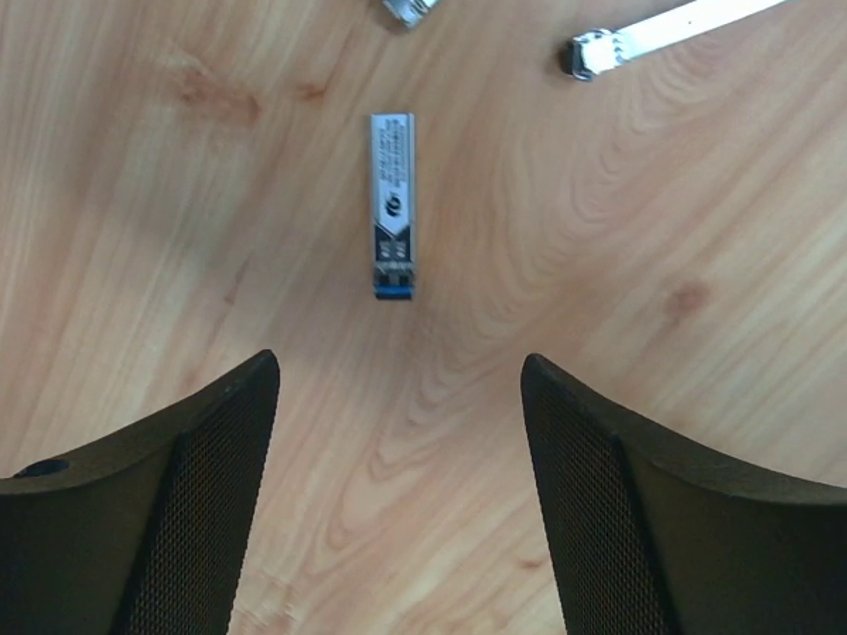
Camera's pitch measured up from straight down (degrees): 24
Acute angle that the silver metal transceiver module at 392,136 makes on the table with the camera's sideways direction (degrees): 90
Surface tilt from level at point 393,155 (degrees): 13
